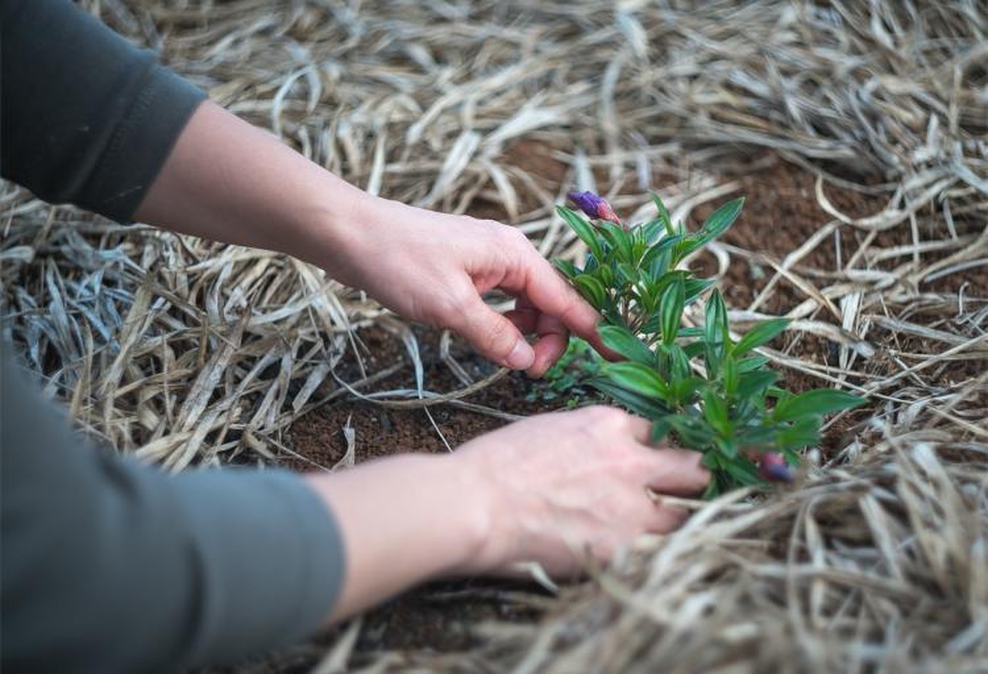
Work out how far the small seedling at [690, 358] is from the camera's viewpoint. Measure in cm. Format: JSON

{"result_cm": 88.1}

